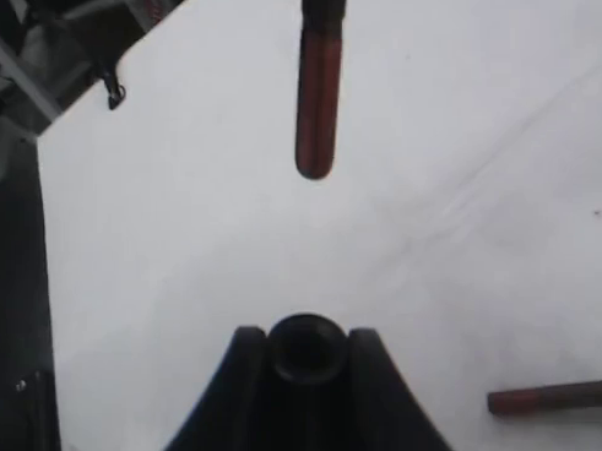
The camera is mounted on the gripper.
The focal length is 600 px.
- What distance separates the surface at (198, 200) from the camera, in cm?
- roughly 48 cm
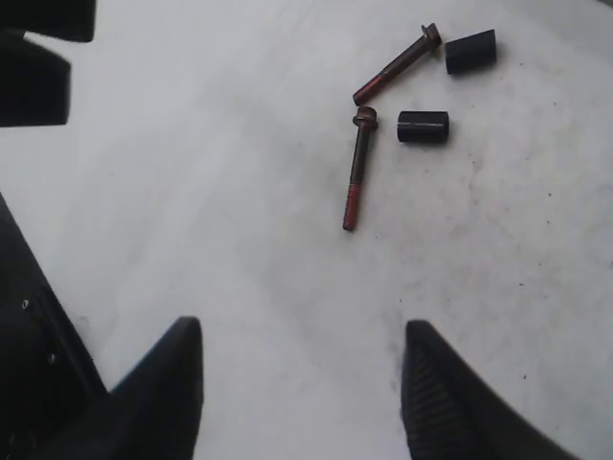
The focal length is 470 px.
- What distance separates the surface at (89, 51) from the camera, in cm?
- roughly 50 cm
